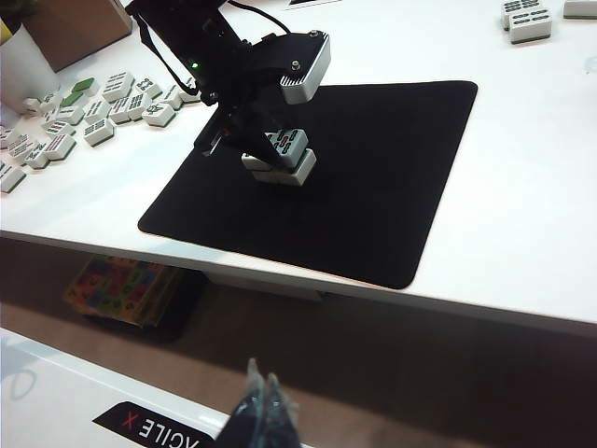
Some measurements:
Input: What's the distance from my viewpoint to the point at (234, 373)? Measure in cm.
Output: 118.1 cm, roughly.
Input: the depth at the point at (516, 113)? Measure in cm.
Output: It's about 45.4 cm away.
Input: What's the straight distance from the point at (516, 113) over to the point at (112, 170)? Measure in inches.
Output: Around 22.3 in.
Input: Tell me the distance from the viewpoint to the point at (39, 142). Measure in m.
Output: About 0.808 m.
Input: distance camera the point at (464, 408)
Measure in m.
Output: Its depth is about 0.937 m.
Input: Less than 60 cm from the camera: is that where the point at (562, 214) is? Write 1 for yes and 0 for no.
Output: 1
